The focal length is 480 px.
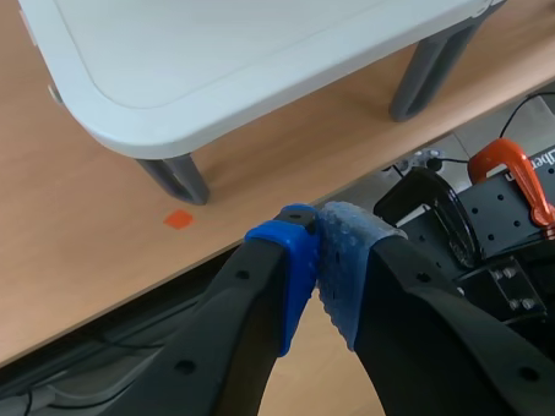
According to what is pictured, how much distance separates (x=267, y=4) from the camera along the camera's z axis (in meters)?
0.30

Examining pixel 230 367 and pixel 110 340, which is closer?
pixel 230 367

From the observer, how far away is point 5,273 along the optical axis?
0.48 metres

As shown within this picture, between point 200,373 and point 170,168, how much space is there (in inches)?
13.02

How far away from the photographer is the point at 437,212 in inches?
18.56

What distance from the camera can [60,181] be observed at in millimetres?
502

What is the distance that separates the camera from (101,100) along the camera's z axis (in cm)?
28.0

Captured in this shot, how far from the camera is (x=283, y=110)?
1.696 feet

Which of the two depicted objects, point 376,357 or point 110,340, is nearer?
point 376,357

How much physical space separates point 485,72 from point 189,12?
0.37m

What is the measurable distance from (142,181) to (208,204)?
2.92 inches

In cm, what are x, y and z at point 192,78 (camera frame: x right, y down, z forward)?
(-5.0, -7.7, 28.7)

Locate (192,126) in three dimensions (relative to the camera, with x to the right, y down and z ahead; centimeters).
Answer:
(-4.9, -4.8, 28.2)

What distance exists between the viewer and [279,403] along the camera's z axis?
0.45m

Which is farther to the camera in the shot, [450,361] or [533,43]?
[533,43]

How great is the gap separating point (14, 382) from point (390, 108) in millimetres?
598

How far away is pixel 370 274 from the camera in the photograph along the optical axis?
4.10 inches
